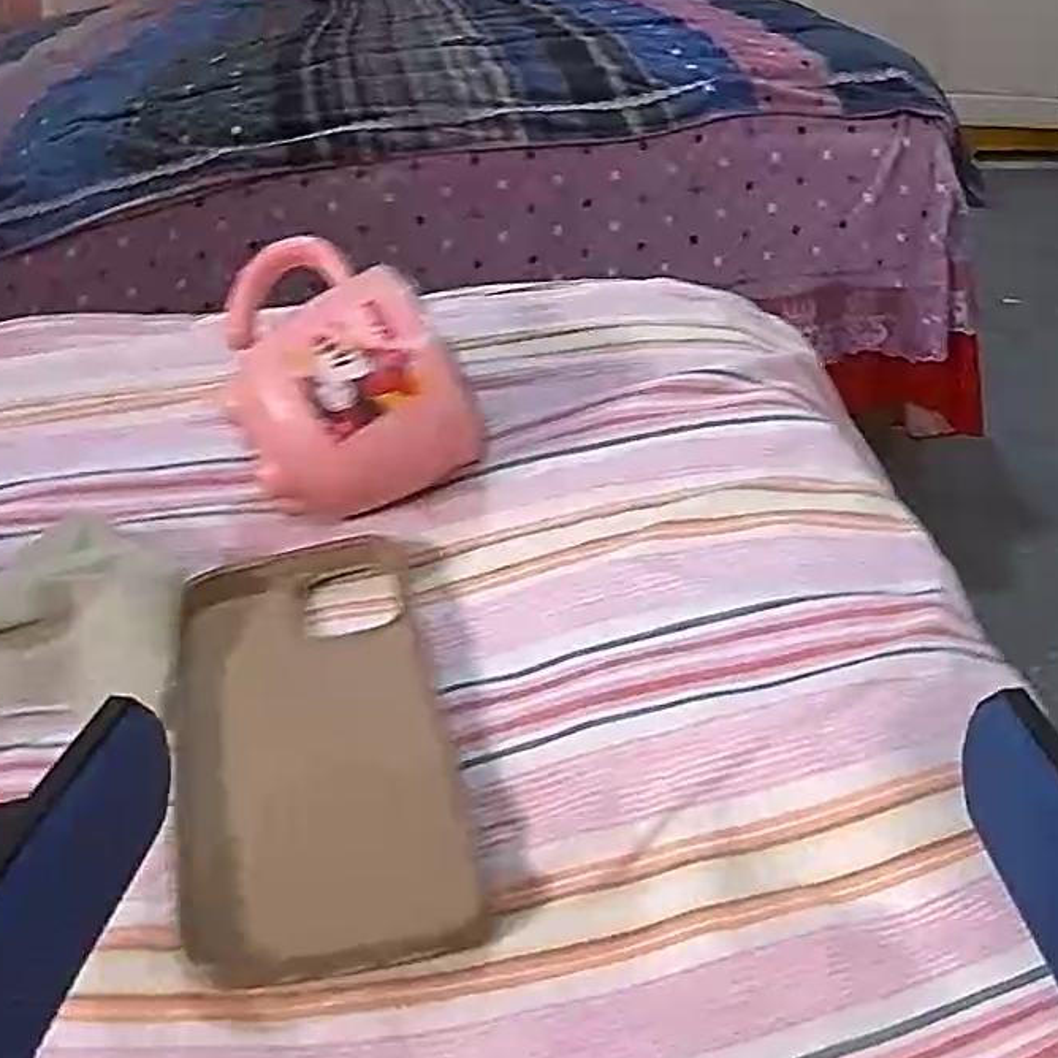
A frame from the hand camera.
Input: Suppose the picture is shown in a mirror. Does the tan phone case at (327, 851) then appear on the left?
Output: no
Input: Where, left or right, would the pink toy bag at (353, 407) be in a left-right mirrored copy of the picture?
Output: right
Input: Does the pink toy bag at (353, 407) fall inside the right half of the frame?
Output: no
